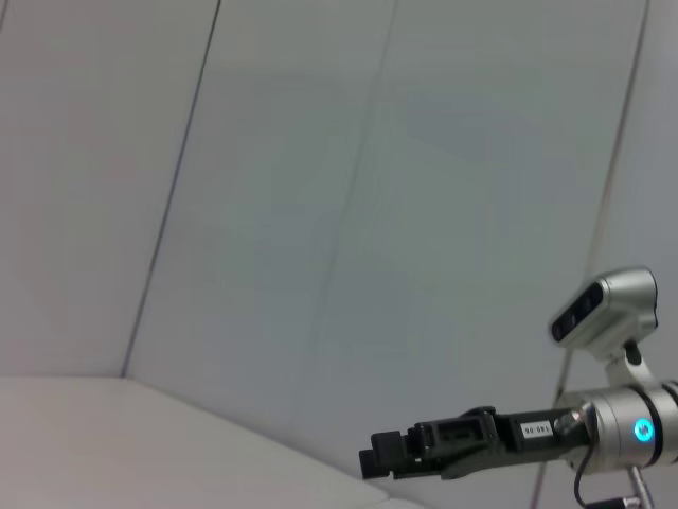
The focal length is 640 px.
Let me know the depth of the spot at column 426, row 27. (in centimeters)
Approx. 101.4 centimetres.

By how much does the camera's distance to the spot at column 158, row 240 exceed its distance to the spot at column 53, row 91? (in centimeters)
Approx. 22.4 centimetres.

I want to know how far the spot at column 33, row 282 is from the camera. (in centimeters)
Approx. 102.9 centimetres.

Checking: how far is the spot at column 97, row 163 from my camera right now? (in centimeters)
Approx. 108.6 centimetres.

How far back from the lens is the spot at column 450, row 345? (in centimeters)
Approx. 90.3 centimetres.

depth of the spot at column 360, row 432
(in centimeters)
Approx. 96.1 centimetres.

What's the spatial distance between the spot at column 33, row 282 and the spot at column 450, row 345? (in centimeters)
Approx. 65.5 centimetres.

